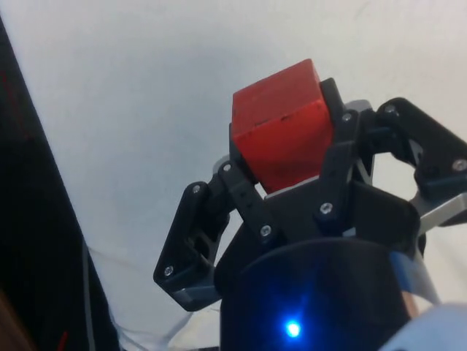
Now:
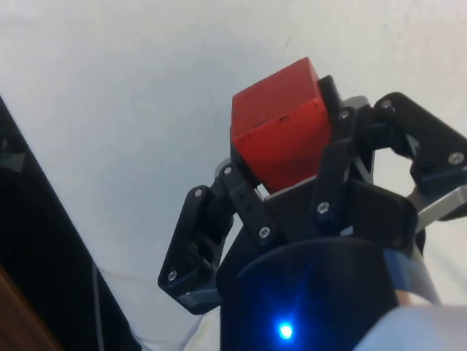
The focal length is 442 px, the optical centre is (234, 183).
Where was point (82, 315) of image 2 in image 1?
[46, 297]
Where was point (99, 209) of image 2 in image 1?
[102, 182]
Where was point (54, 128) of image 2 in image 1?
[67, 82]
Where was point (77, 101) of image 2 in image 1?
[101, 53]
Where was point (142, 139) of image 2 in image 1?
[169, 106]
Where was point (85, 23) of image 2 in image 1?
out of view
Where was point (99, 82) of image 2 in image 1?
[132, 34]
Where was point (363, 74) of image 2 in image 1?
[433, 60]
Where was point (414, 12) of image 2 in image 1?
out of view
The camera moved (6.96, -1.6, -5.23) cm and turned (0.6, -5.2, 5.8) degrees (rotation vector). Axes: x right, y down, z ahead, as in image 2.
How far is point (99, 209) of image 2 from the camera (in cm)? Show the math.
Match in image 1: (102, 182)
Lens distortion: small
With the camera's turn undone = (102, 182) rotated by (-0.6, 5.2, -5.8) degrees = (145, 198)
Parallax in x = 145 − 99 = 46 px
Pixels from centre = 145 − 234 = -89 px
Depth = (focal length × move right − pixels from centre × move ahead) / parallax = (442 × 6.96 − (-89) × (-5.23)) / 46 = (3076.32 − 465.47) / 46 = 2610.85 / 46 = 56.8 cm
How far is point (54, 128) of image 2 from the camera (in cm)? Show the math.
Match in image 1: (67, 82)
Lens distortion: small
With the camera's turn undone = (67, 82) rotated by (-0.6, 5.2, -5.8) degrees = (103, 105)
Parallax in x = 103 − 54 = 49 px
Pixels from centre = 103 − 234 = -131 px
Depth = (focal length × move right − pixels from centre × move ahead) / parallax = (442 × 6.96 − (-131) × (-5.23)) / 49 = (3076.32 − 685.13) / 49 = 2391.19 / 49 = 48.8 cm
